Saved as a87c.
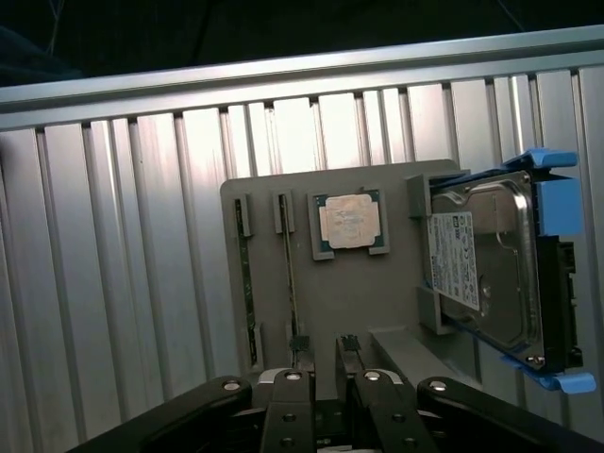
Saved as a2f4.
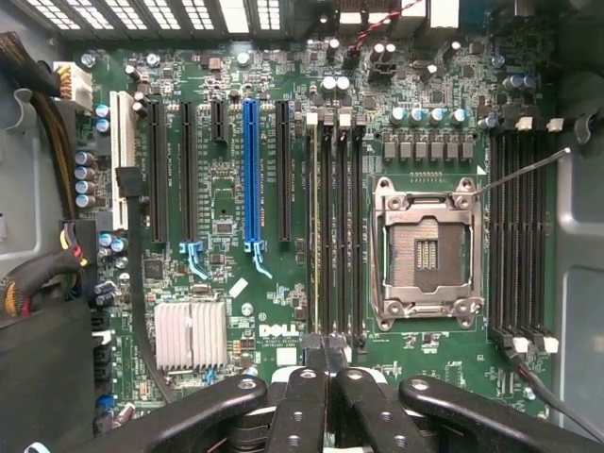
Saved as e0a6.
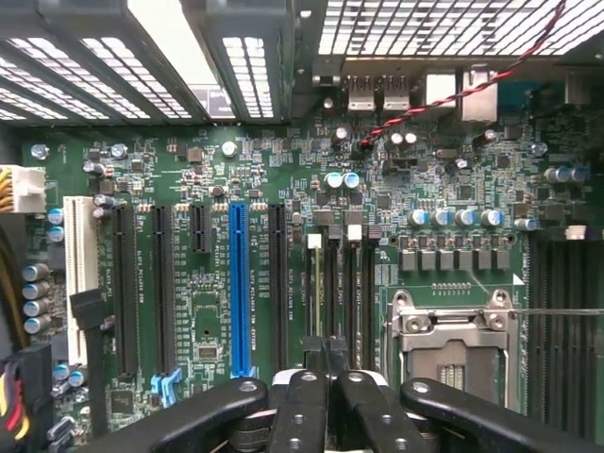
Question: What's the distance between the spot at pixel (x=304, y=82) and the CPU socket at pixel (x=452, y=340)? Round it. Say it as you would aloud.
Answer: sixteen centimetres

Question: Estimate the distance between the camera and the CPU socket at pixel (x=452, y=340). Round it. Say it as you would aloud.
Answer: twenty-one centimetres

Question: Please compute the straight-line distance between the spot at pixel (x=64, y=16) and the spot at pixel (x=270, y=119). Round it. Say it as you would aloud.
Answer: eleven centimetres

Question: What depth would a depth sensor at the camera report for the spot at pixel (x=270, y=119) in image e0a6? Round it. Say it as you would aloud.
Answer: nineteen centimetres

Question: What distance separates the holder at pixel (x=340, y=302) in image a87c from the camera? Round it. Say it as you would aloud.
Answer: thirty-two centimetres

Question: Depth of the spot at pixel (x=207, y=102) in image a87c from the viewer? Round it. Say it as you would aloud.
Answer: thirty-three centimetres

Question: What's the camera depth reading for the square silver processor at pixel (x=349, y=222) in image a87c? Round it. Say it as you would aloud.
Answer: thirty-one centimetres

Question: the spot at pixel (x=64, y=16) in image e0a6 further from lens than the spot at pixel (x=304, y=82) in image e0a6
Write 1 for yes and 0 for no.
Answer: 0

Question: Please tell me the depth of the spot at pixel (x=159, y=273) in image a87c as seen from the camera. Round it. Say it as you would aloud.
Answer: thirty-three centimetres

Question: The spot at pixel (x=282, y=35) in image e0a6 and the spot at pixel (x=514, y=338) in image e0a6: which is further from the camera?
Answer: the spot at pixel (x=514, y=338) in image e0a6

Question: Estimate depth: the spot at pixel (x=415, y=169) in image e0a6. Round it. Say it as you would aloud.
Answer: twenty-one centimetres

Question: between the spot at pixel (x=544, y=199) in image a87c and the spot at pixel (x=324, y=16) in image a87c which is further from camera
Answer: the spot at pixel (x=324, y=16) in image a87c

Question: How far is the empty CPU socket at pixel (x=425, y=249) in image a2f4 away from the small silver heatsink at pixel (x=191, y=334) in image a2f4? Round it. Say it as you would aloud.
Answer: seventeen centimetres

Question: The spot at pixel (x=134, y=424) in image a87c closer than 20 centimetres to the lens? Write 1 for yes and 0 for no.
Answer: 1

